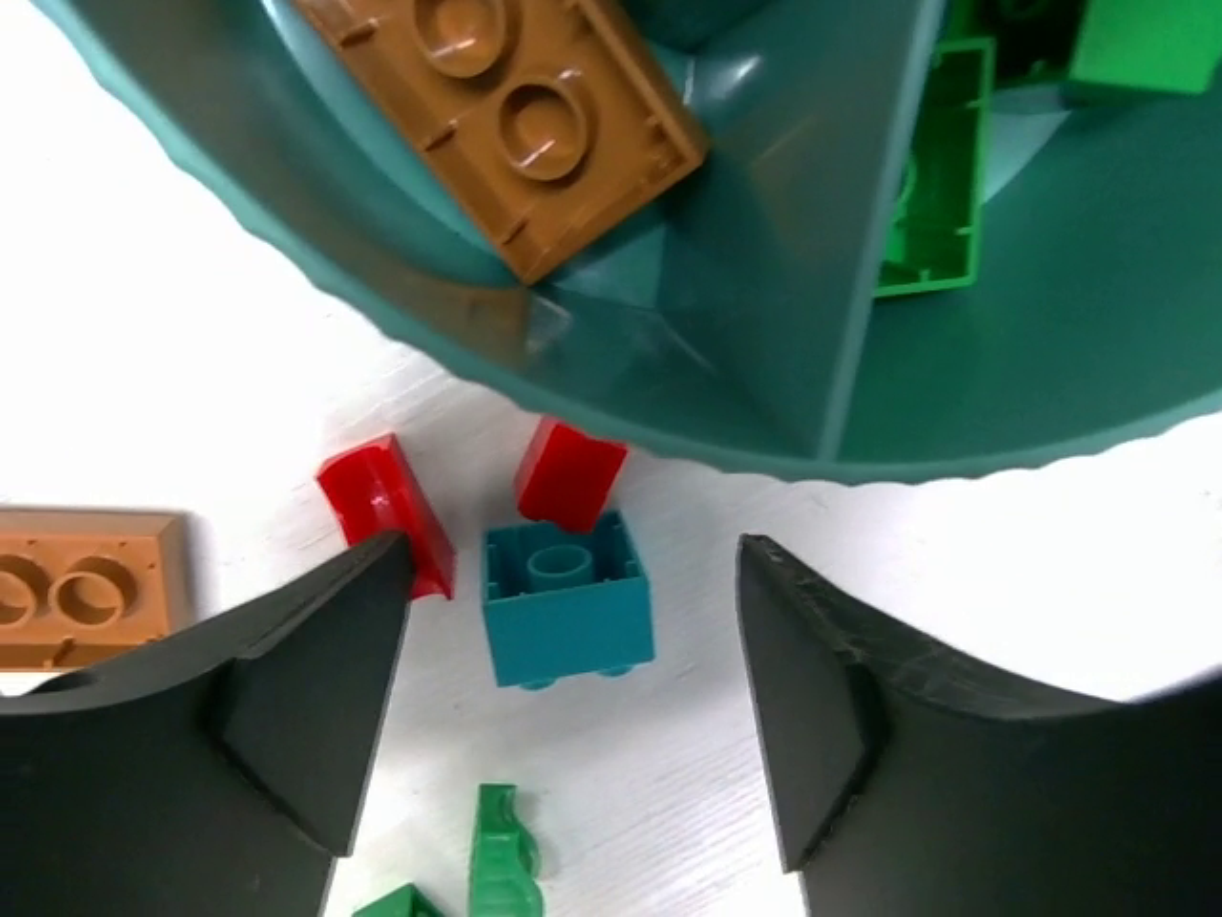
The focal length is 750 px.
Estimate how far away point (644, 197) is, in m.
0.097
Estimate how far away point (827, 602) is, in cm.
10.4
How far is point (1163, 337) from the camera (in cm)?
7.6
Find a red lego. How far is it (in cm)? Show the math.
Position in the image: (566, 472)
Opposite edges: (524, 460), (608, 496)
Apparent size = √((608 - 524)² + (496 - 460)²) = 91 px
True size ≈ 1.8 cm
Distance = focal length × true size / apparent size = 750 × 1.8 / 91 = 14.8 cm
